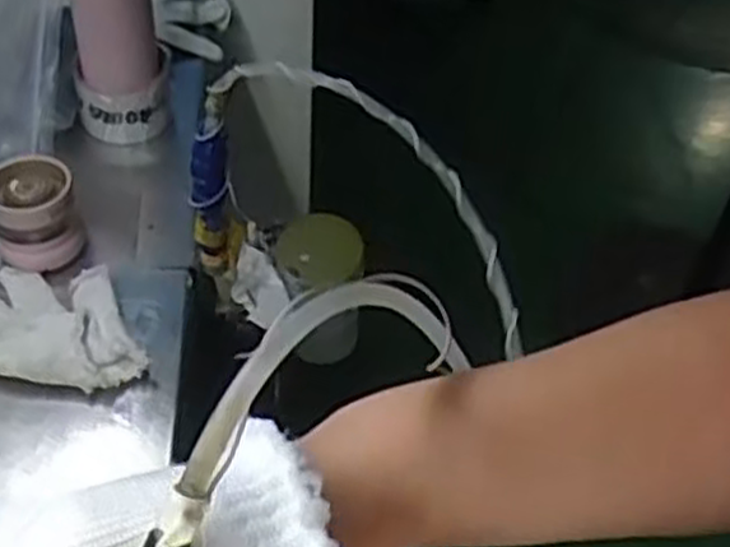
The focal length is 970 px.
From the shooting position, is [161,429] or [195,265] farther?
[195,265]

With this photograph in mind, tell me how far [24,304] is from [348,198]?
0.47 metres

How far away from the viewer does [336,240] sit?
33.01 inches

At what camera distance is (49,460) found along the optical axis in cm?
66.2

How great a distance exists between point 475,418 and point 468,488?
0.02 meters

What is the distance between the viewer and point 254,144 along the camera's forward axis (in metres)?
1.21

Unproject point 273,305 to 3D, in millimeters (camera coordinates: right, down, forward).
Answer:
(-79, 27, 834)

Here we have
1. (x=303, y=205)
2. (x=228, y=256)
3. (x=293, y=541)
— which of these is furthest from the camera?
(x=303, y=205)

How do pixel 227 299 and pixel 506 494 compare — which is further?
pixel 227 299

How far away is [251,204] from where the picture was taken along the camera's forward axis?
4.058ft

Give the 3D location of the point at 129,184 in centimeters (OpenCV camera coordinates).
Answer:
(-21.8, -8.3, 89.4)

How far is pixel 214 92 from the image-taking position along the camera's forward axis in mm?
627

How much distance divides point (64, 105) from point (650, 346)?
2.110ft

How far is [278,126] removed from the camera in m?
1.17

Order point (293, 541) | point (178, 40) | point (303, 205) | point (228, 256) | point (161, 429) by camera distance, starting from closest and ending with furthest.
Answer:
point (293, 541) < point (161, 429) < point (228, 256) < point (178, 40) < point (303, 205)

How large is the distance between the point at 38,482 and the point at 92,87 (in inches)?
13.81

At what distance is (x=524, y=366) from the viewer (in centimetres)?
30.8

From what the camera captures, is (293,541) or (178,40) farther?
(178,40)

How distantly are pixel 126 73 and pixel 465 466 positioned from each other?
63.9cm

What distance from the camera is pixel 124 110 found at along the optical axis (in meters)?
0.84

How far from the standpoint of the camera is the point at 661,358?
0.32 m

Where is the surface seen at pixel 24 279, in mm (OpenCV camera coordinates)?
(-265, 5, 751)
